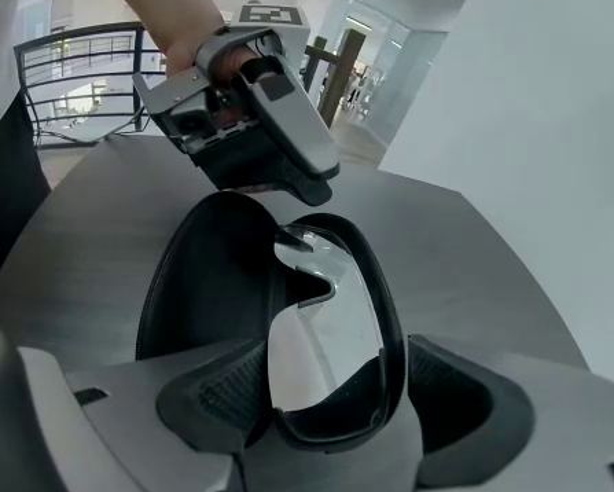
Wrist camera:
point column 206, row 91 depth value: 0.13 m
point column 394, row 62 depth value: 2.54 m
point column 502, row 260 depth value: 0.27 m
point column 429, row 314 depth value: 0.16 m
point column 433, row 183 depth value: 0.51 m
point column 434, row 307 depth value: 0.17 m
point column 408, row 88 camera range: 2.40 m
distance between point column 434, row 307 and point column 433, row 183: 0.48 m
